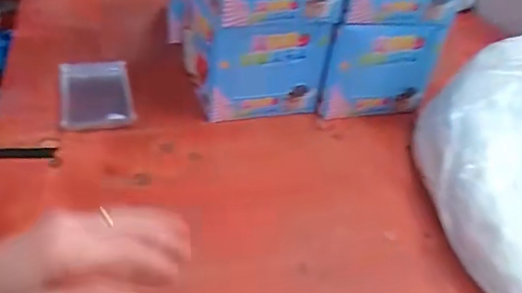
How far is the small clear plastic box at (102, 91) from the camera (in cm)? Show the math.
Edges: (59, 96), (132, 96)
Real size ≈ 9.0 cm
Apparent size = 132 − 59 = 73 px
Focal length ≈ 490 px
Depth = focal length × real size ÷ apparent size = 490 × 9.0 ÷ 73 = 60.4 cm
